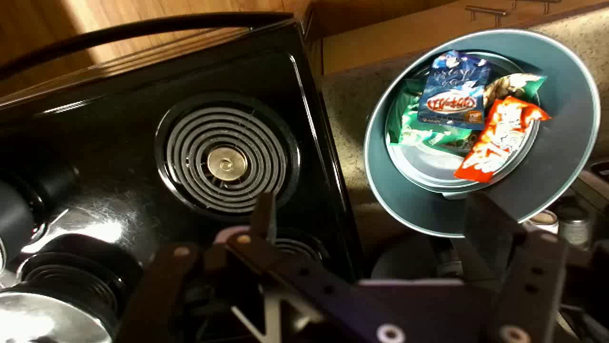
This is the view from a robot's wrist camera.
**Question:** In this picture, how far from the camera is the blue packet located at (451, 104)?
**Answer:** About 18.4 inches.

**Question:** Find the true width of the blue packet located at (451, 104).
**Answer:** About 3.0 inches.

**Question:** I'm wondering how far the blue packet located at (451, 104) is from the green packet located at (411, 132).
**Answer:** About 2.5 inches.

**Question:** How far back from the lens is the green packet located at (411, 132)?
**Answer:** About 19.7 inches.

